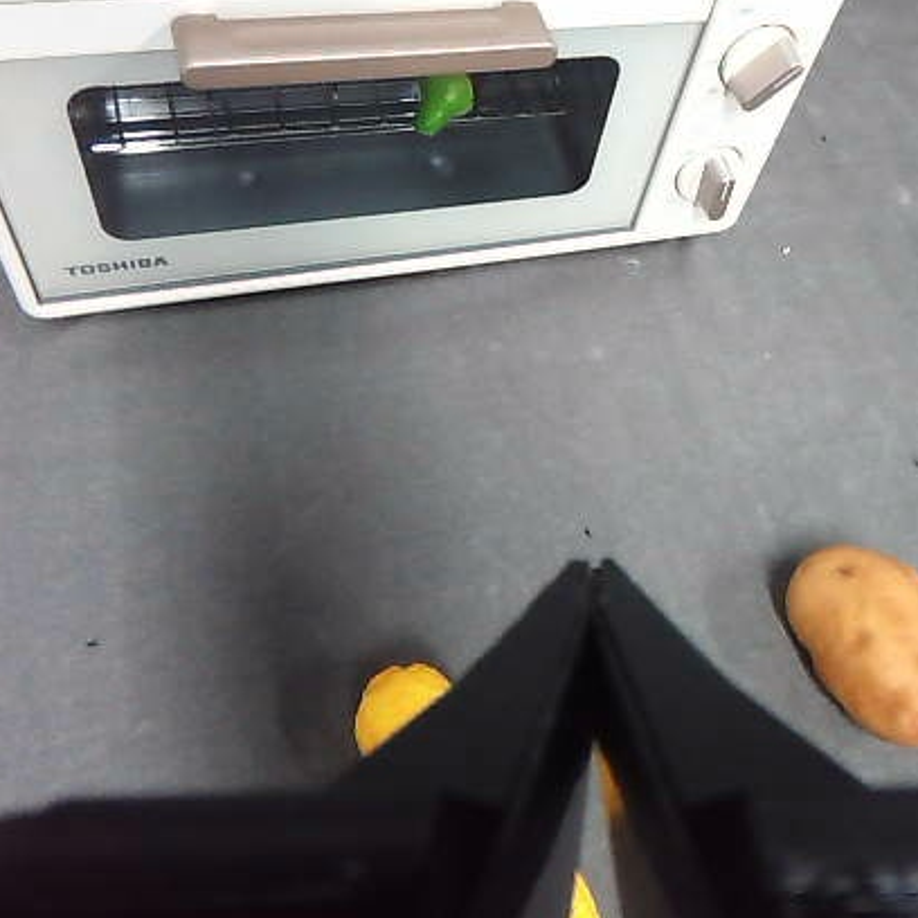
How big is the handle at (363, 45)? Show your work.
Physical span ≈ 13.3 cm
Endpoints: (179, 52), (552, 39)
Span in the image = √((552 - 179)² + (52 - 39)²) = 373 px
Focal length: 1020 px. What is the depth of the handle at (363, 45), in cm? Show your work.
Distance from the camera = focal length × physical span / span in the image = 1020 × 13.3 / 373 = 36.4 cm
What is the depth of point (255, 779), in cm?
41.3
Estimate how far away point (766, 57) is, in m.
0.461
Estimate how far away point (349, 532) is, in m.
0.476
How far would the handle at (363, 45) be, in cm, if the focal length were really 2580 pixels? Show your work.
Distance from the camera = focal length × physical span / span in the image = 2580 × 13.3 / 373 = 92.0 cm
